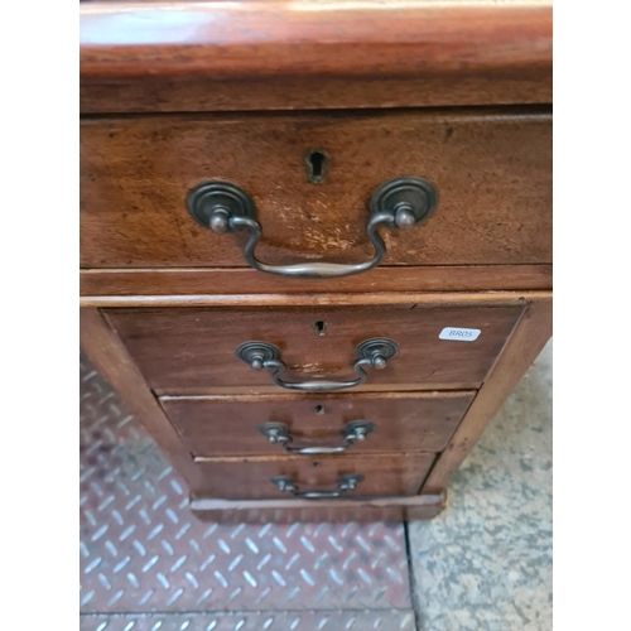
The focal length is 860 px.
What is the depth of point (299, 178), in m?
0.42
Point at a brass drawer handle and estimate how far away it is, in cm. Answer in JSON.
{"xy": [242, 212], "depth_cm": 43.2}
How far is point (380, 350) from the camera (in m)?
0.56
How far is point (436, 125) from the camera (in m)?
0.40
